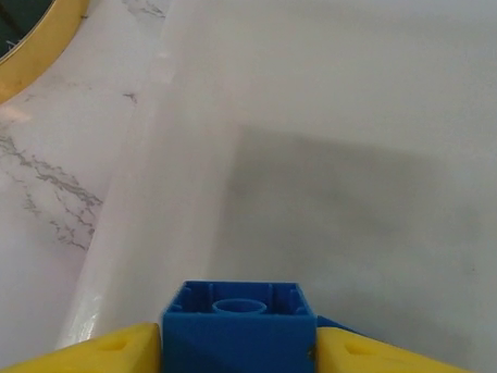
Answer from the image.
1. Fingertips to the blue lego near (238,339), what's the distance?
12 millimeters
